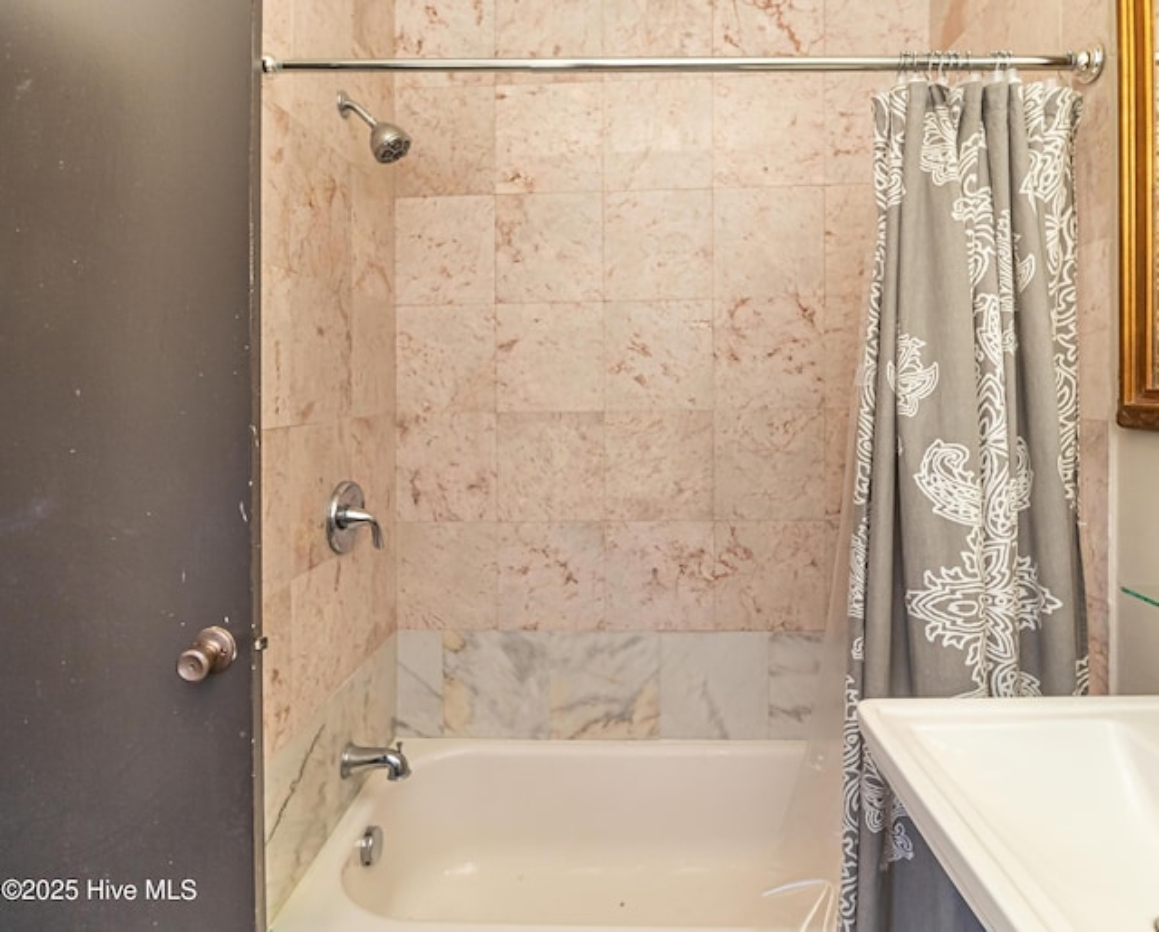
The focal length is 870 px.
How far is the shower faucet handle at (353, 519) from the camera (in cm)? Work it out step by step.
Edge pixels: (345, 480), (345, 554)
Physical size ≈ 14.4 cm
Size in the image = 554 - 480 = 74 px
Depth = focal length × physical size / size in the image = 870 × 14.4 / 74 = 169.3 cm
